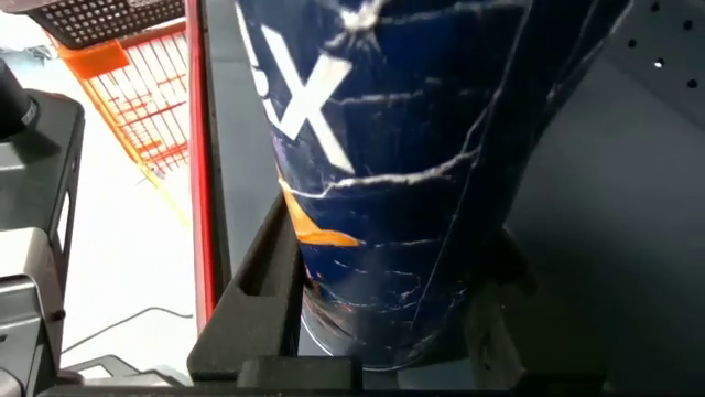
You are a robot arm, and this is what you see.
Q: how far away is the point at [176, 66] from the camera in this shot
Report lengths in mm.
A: 630 millimetres
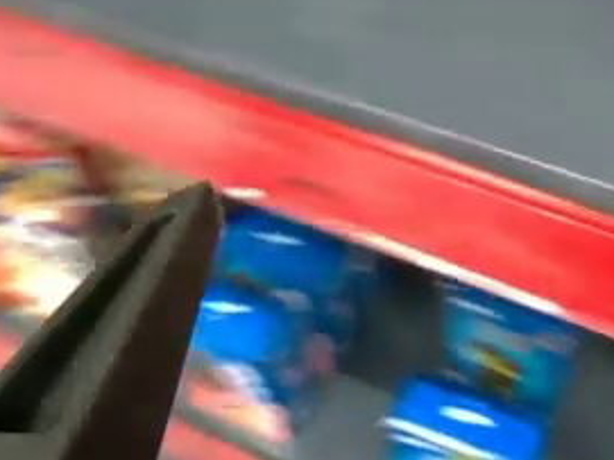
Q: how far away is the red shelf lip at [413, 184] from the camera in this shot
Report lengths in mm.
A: 259 millimetres
